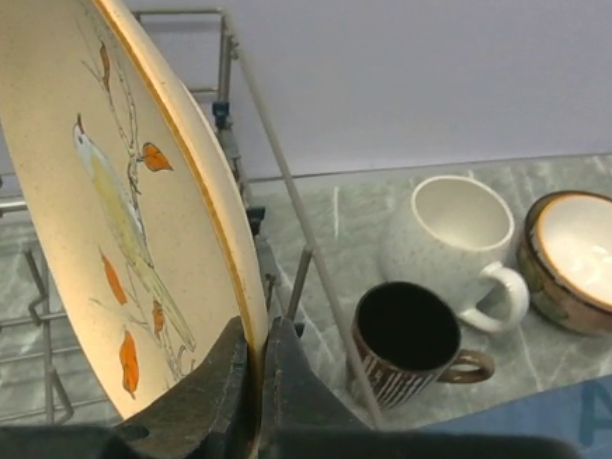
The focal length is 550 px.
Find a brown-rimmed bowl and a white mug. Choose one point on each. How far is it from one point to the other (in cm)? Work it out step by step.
Brown-rimmed bowl: pixel (560, 299), depth ≈ 41.1 cm
White mug: pixel (463, 215), depth ≈ 44.2 cm
Offset in the image plane ≈ 9.1 cm
Depth offset = 44.2 − 41.1 = 3.1 cm
Distance = √(offset in the image plane² + depth offset²) = √(9.1² + 3.1²) = 9.6 cm
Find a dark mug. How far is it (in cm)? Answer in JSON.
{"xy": [404, 330], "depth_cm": 37.5}
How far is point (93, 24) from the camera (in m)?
0.161
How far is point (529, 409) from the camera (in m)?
0.410
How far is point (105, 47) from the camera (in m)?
0.163
